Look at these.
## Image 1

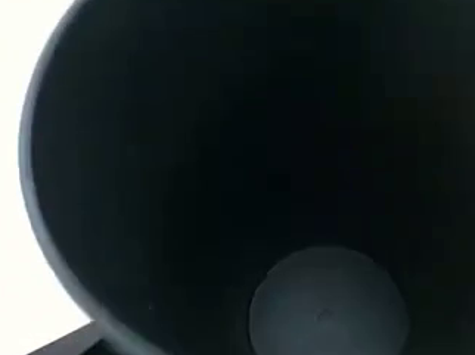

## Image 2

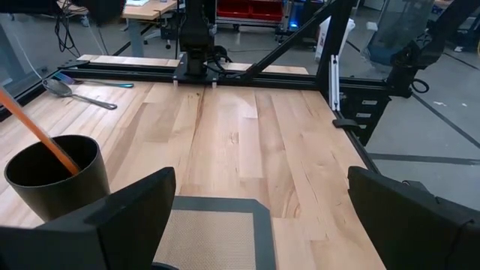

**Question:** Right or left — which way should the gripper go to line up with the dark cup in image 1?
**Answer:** right

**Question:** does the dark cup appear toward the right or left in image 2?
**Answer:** left

